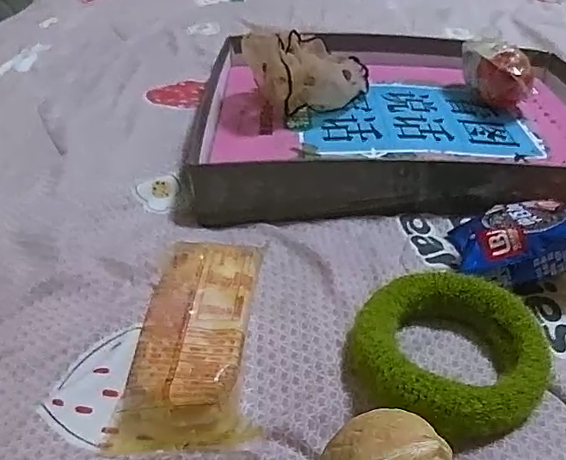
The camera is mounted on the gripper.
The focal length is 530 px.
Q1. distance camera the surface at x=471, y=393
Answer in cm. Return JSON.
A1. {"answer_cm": 15.7}

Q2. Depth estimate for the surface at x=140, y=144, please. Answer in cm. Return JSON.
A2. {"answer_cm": 35.4}

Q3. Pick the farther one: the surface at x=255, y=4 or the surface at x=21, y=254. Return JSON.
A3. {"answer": "surface at x=255, y=4"}

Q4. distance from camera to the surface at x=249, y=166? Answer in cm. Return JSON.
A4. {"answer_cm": 27.4}

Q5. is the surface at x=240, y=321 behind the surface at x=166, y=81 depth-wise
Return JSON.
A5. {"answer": false}

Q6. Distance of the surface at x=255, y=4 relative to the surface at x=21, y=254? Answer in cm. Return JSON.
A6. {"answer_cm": 47.1}

